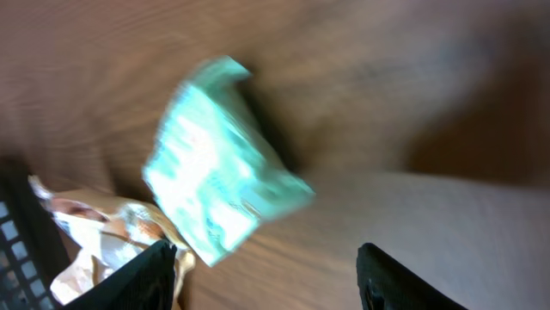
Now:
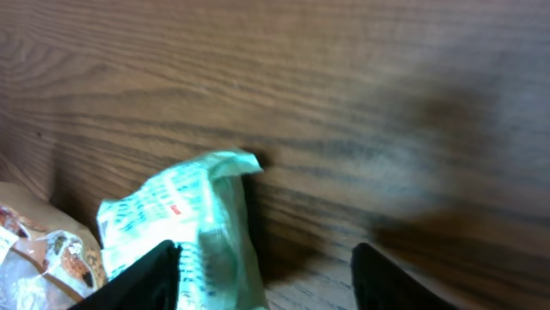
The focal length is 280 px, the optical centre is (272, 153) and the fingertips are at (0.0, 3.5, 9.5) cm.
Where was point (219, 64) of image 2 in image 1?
[183, 6]
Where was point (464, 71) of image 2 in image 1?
out of view
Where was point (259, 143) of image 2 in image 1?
[242, 55]
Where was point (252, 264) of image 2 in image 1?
[268, 155]
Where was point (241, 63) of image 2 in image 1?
out of view
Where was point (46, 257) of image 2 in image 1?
[127, 230]
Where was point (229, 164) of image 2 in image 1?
[220, 78]
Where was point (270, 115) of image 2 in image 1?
[241, 26]
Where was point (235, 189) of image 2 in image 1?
[233, 96]
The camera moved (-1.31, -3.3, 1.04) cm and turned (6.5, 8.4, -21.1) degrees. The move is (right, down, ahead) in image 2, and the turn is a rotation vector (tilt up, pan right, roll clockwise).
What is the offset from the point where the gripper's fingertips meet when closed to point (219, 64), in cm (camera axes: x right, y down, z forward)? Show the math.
Same point in image 1: (183, 6)
Lens distortion: small
Without the rotation = (183, 6) rotated by (-6.5, -8.4, 21.1) degrees = (197, 10)
Shift in y = 10 − 64 = -54 px
Pixels from centre = 10 − 153 = -143 px
Depth = (focal length × move down − pixels from centre × move ahead) ÷ shift = (280 × (-3.3) − (-143) × 1.04) ÷ (-54) = (-924 − (-148.72)) ÷ (-54) = -775.28 ÷ (-54) = 14.4 cm
Right of the camera = (x − centre x) × depth ÷ focal length = (219 − 272) × 14.4 ÷ 280 = -2.7 cm
Down from the camera = (y − centre y) × depth ÷ focal length = (64 − 153) × 14.4 ÷ 280 = -4.6 cm
Offset = (right, down, depth) − fingertips = (-2.7, -4.6, 14.4) − (0.0, 3.5, 9.5) = (-2.7, -8.1, 4.9) cm
Is that point where the fingertips would close? no
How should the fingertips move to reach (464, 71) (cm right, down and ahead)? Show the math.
Same point in image 1: out of view, so can't triangulate
Depth ≈ 9.0 cm
Right of the camera = (x − centre x) × depth ÷ focal length = (464 − 272) × 9.0 ÷ 280 = 6.2 cm
Down from the camera = (y − centre y) × depth ÷ focal length = (71 − 153) × 9.0 ÷ 280 = -2.6 cm
Offset = (right, down, depth) − fingertips = (6.2, -2.6, 9.0) − (0.0, 3.5, 9.5) = (6.2, -6.1, -0.5) cm
Is that point where the fingertips would close? no
